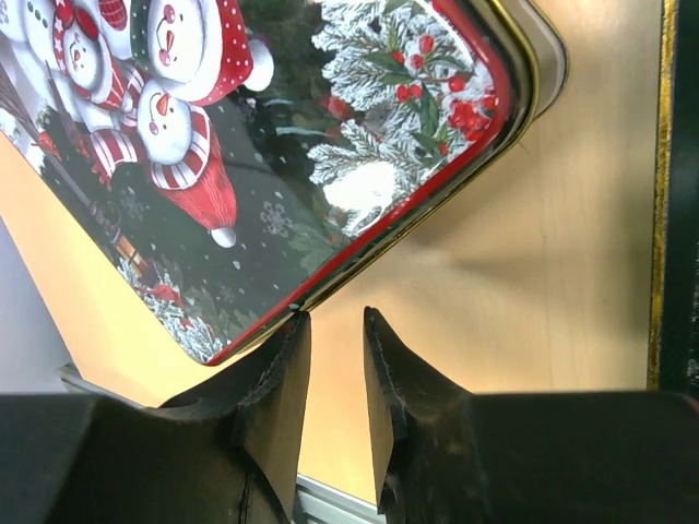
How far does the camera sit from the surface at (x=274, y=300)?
The depth is 0.129 m.
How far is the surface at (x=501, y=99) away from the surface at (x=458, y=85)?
approx 0.008 m
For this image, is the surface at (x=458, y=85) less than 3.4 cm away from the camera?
no
